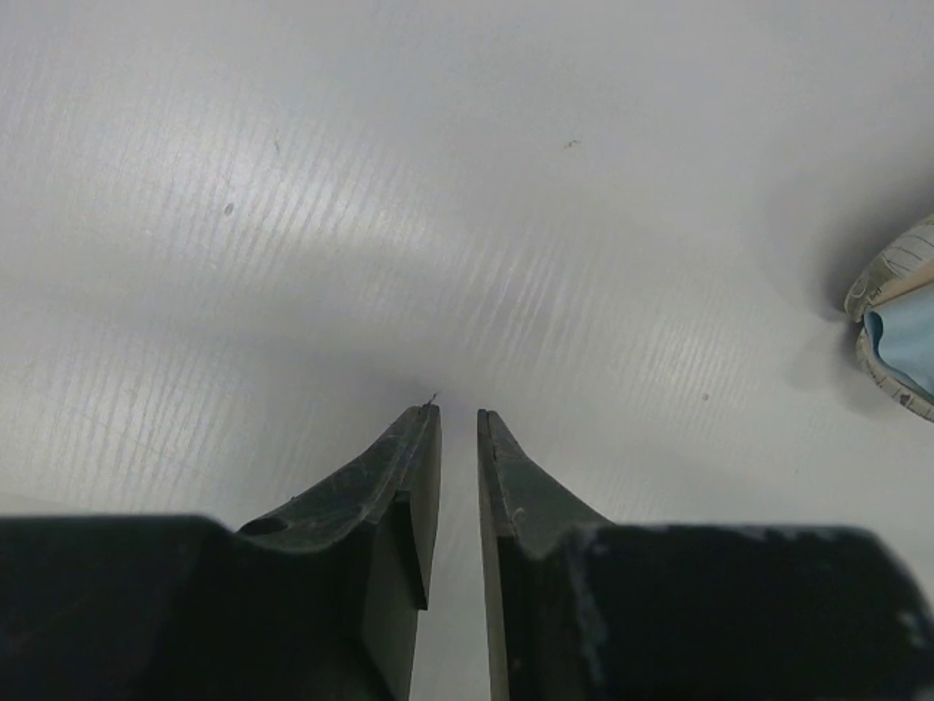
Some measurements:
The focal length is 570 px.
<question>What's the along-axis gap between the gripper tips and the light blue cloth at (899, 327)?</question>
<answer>7.5 centimetres.</answer>
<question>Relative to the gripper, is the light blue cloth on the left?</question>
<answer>no</answer>
